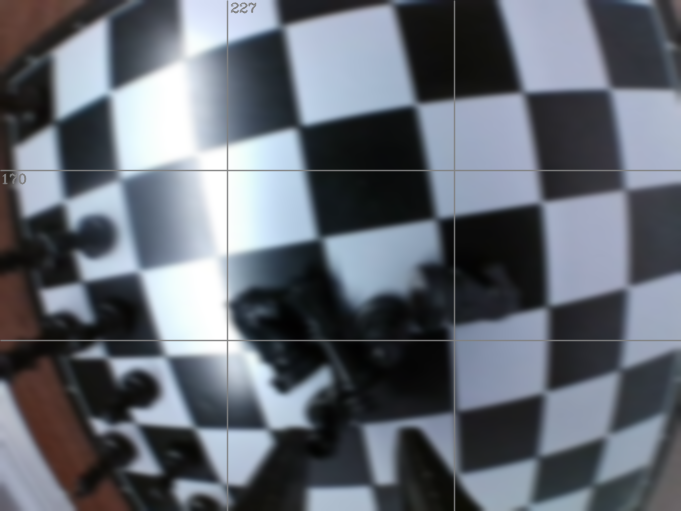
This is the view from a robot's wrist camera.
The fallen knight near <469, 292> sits 9 centimetres from the camera.
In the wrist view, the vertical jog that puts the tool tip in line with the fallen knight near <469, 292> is 4 centimetres up.
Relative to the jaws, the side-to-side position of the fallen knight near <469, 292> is 3 centimetres right.
